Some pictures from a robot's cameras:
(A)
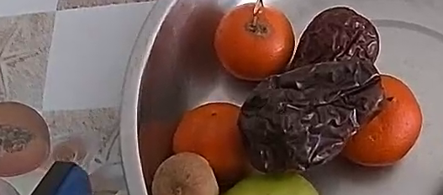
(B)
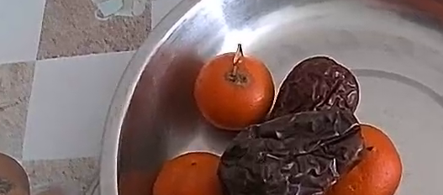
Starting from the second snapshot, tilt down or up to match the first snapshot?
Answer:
down
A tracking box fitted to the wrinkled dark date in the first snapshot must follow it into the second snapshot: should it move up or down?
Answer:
down
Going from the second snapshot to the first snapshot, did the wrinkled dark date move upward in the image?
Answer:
yes
